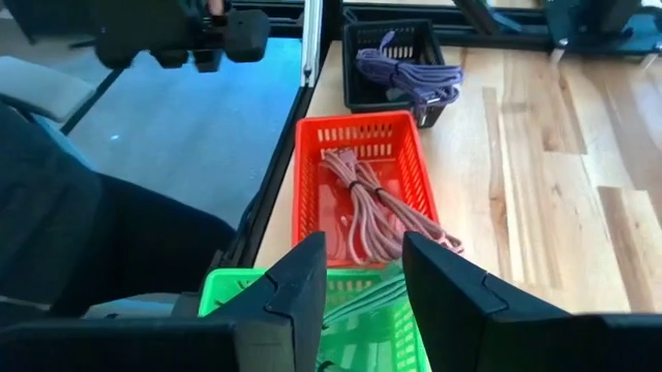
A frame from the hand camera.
Operator: Is the red basket located at (356, 181) within a radius of 13 centimetres around the gripper fingertips? Reply YES or NO.
Robot: NO
